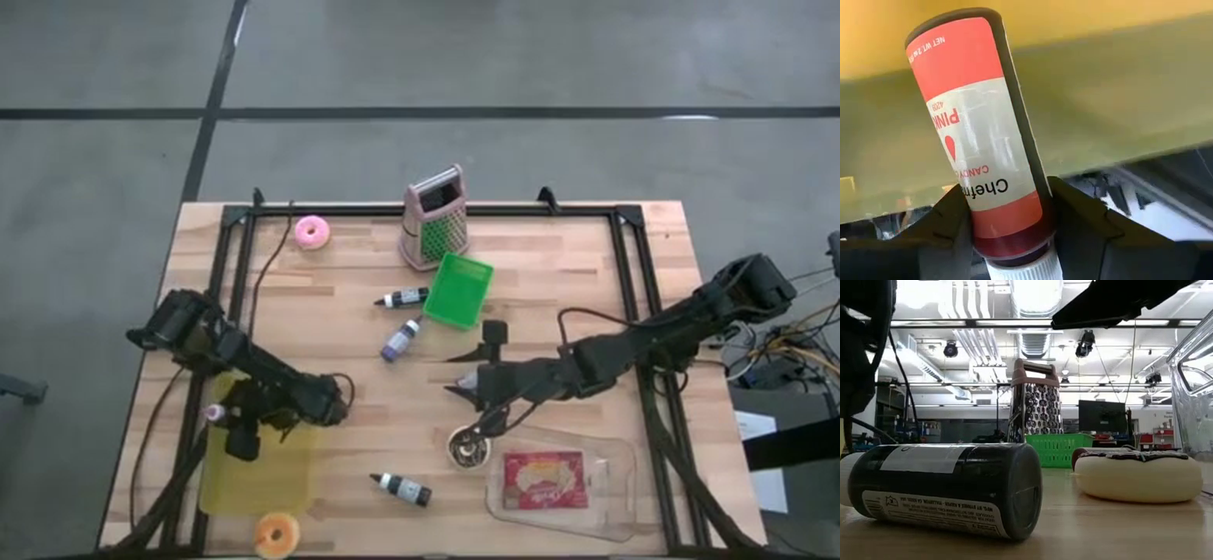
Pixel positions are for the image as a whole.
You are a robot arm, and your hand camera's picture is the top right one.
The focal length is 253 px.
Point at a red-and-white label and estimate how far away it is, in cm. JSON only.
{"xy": [976, 133], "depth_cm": 7.1}
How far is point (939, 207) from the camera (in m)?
0.075
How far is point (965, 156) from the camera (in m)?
0.073
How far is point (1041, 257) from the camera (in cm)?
8.1
